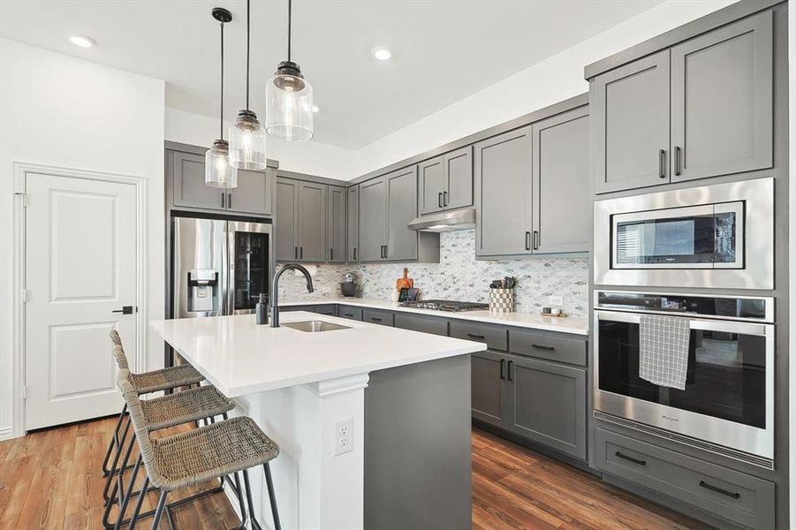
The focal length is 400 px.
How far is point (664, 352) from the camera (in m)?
2.004
